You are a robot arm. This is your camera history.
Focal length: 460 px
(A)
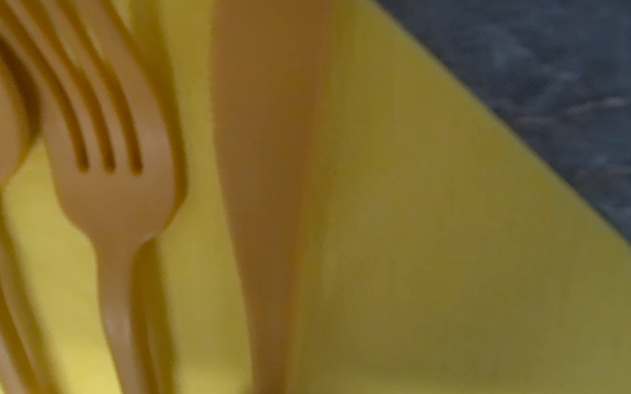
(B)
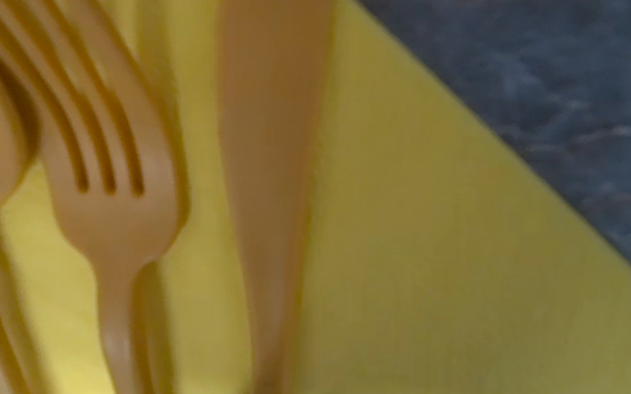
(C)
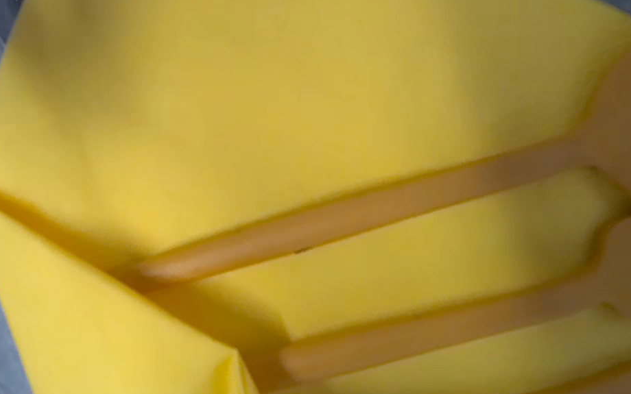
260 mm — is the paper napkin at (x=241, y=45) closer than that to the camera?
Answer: yes
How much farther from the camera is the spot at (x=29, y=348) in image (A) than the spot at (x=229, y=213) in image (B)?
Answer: 22 mm
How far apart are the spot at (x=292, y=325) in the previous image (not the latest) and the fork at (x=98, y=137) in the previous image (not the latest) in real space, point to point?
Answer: 42 mm
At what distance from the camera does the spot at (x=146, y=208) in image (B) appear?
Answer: 70 mm
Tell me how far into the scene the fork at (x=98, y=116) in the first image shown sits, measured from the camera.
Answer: 67 mm
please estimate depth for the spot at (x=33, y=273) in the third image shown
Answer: 104 mm
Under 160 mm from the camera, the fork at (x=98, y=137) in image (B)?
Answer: yes
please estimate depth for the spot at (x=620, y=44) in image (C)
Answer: 114 mm
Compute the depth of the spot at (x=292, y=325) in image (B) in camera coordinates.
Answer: 78 mm
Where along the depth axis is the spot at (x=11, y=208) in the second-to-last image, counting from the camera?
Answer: 75 mm
